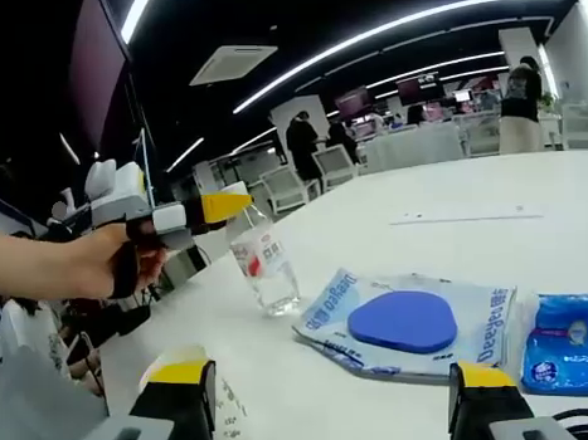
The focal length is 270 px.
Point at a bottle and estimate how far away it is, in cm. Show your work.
Pixel: (260, 254)
Edge pixels: (242, 270), (284, 252)
Span in pixels = sqrt((284 - 242)^2 + (270 - 252)^2) = 46 px
Physical span: about 5.6 cm
Depth = focal length * physical span / span in pixels = 270 * 5.6 / 46 = 32.9 cm
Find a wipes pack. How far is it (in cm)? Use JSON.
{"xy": [481, 307], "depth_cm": 20.9}
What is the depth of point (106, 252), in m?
0.193
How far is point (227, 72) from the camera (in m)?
2.756
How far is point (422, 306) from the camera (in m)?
0.244
